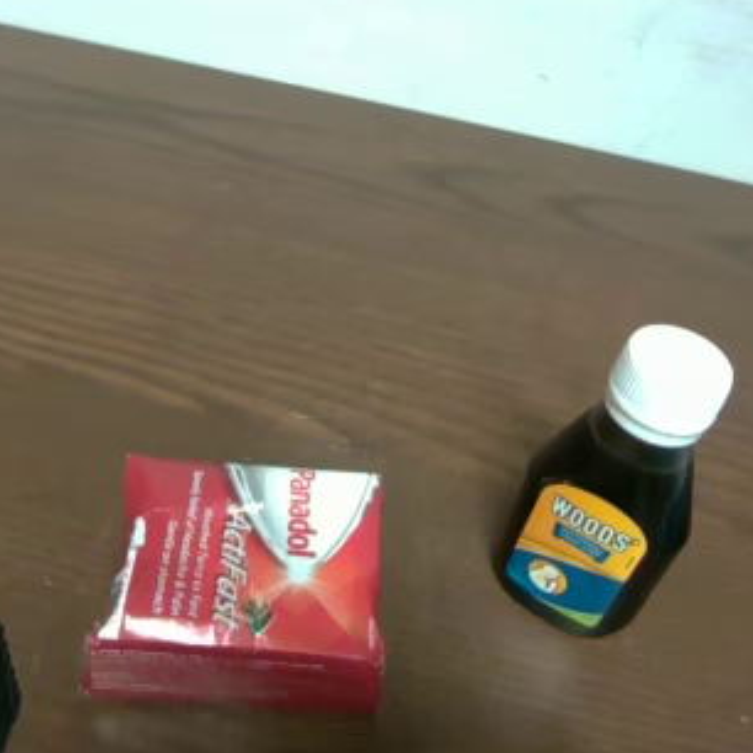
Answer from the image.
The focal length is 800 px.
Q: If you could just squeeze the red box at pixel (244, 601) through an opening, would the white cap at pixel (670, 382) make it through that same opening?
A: yes
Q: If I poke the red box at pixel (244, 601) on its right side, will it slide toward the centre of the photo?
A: no
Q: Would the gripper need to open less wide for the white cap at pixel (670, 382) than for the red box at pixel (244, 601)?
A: yes
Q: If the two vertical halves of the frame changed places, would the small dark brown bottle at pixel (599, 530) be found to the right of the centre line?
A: no
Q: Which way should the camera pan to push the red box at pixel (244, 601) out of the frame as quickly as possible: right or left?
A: right
